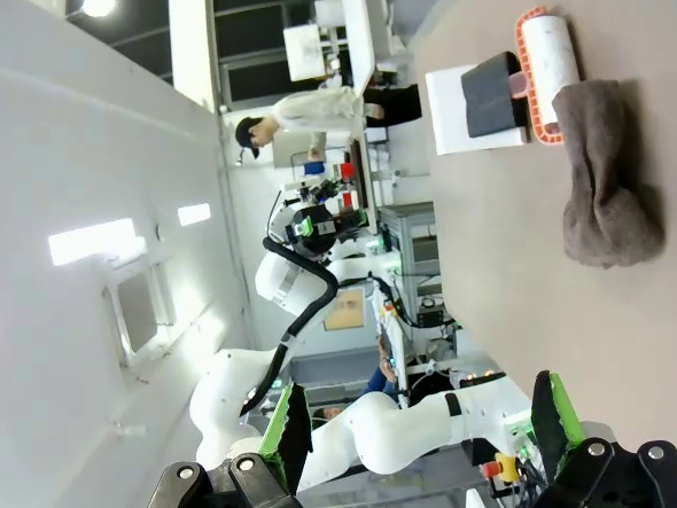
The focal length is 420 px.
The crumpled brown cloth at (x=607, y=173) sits 0.8 ft from the camera.
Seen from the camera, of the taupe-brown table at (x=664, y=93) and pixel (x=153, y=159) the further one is pixel (x=153, y=159).
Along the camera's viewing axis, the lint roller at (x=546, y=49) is 1.0 ft out.
